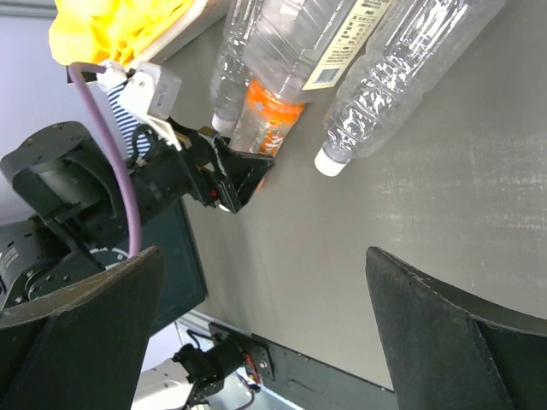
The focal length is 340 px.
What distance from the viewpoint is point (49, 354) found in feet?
0.234

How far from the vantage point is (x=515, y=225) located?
0.274 m

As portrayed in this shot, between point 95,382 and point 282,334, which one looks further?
point 282,334

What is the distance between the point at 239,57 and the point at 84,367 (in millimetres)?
346

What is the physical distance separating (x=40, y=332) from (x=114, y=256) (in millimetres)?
553

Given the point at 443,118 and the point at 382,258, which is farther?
the point at 443,118

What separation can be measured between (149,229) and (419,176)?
481 mm

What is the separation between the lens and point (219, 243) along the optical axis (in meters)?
0.623

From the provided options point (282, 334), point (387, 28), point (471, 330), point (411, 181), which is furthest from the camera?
point (282, 334)

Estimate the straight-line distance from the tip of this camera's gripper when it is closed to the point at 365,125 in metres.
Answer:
0.186

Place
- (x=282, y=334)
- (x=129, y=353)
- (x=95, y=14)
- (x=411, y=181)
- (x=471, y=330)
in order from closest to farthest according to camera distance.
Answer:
(x=471, y=330) → (x=129, y=353) → (x=411, y=181) → (x=95, y=14) → (x=282, y=334)

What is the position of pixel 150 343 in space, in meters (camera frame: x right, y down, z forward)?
(-0.322, 0.357, 0.873)

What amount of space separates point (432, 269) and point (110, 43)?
1.484 feet

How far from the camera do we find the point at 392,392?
1.396ft

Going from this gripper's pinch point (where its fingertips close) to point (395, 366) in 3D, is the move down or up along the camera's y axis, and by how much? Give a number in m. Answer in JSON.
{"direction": "down", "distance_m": 0.035}

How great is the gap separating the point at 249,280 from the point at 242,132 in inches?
11.40

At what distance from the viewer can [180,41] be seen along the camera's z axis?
0.455 metres

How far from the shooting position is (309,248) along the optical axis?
0.456m

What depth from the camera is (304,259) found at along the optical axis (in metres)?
0.470

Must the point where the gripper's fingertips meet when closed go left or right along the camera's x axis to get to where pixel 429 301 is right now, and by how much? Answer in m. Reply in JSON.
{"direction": "right", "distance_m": 0.046}

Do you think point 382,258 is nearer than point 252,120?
Yes

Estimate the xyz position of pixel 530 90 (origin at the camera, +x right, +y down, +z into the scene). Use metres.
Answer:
(0.188, -0.085, 0.242)

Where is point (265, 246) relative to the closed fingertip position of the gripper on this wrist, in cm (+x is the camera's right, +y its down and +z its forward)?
(-0.9, 4.0, 37.7)

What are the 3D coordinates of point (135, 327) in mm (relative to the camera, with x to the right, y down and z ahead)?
(-48, 42, 116)

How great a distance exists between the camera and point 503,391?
0.209ft

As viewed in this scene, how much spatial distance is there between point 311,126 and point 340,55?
0.110 meters

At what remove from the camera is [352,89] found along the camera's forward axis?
28.7cm
